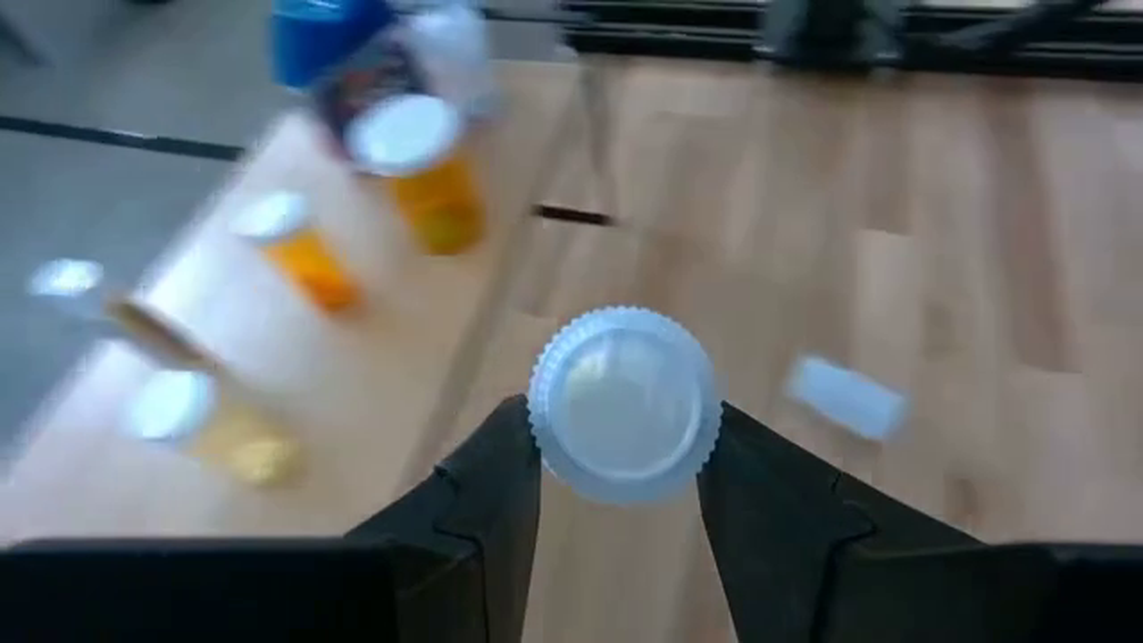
Input: Say the depth of the ribbed white cap located at x=624, y=402. (Unit: inches) Roughly is fine.
Output: 4
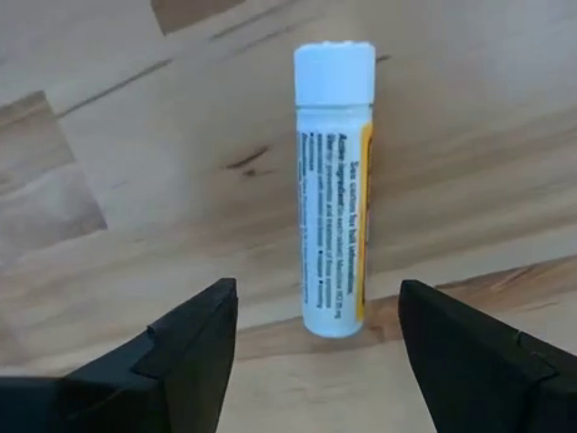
Input: Say the depth of the white tube located at x=333, y=188. (Unit: inches) Roughly is fine.
Output: 4
